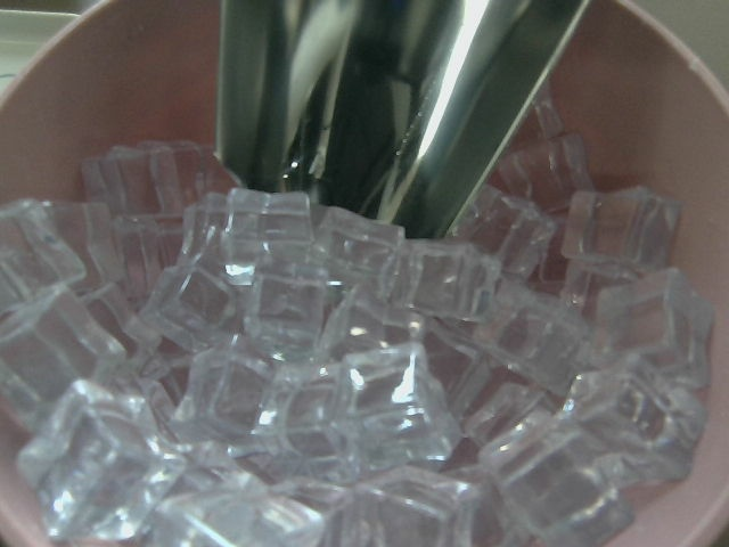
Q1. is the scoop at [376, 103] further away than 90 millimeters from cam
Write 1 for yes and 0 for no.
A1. 1

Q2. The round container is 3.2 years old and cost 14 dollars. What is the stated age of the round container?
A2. 3.2 years

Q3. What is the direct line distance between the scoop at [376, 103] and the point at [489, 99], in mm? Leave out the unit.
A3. 32

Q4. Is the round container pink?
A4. Yes, it is pink.

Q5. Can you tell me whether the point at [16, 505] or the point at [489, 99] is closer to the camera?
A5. point at [16, 505]

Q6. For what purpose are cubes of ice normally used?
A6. They are normally used to chill drinks.

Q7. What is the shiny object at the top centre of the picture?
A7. A metal scoop

